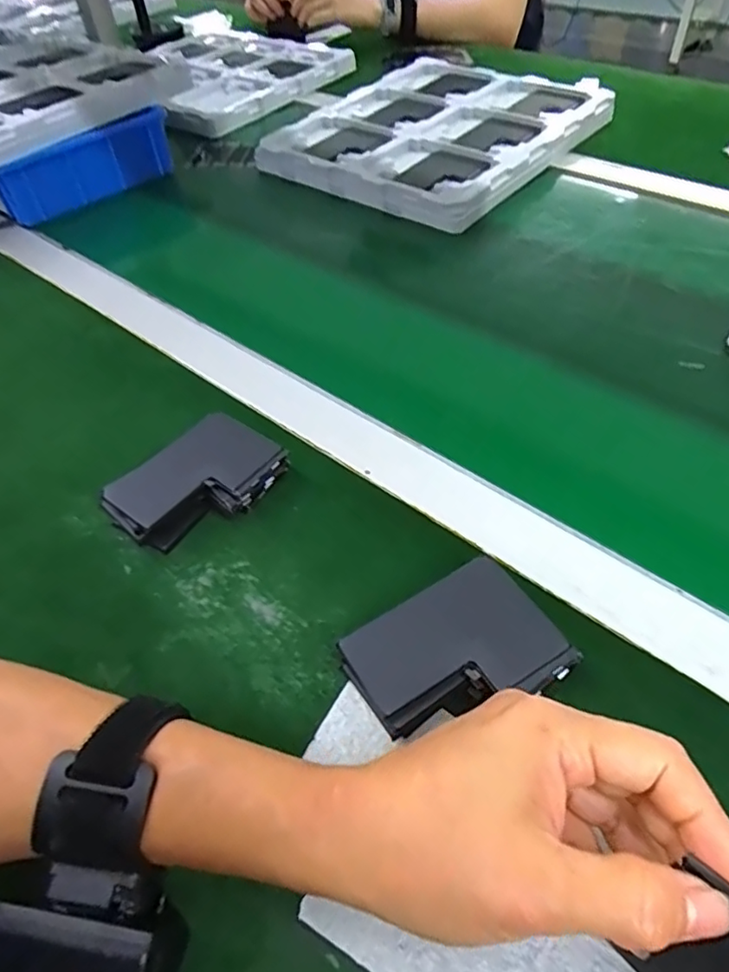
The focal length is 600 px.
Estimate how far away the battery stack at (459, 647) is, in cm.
27.7
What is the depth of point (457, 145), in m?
0.652
